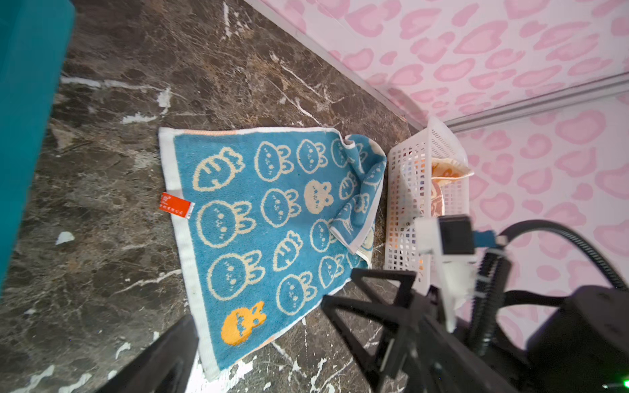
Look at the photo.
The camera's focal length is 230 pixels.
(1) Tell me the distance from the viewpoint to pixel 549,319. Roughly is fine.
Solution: 17 centimeters.
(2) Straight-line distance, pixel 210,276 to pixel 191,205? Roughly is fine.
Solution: 8 centimeters.
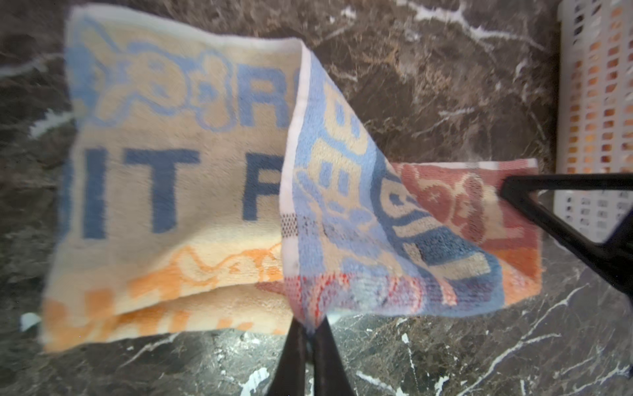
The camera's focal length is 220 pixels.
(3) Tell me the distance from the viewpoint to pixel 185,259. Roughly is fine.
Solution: 11 centimeters.
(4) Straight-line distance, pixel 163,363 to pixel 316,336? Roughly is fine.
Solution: 15 centimeters.
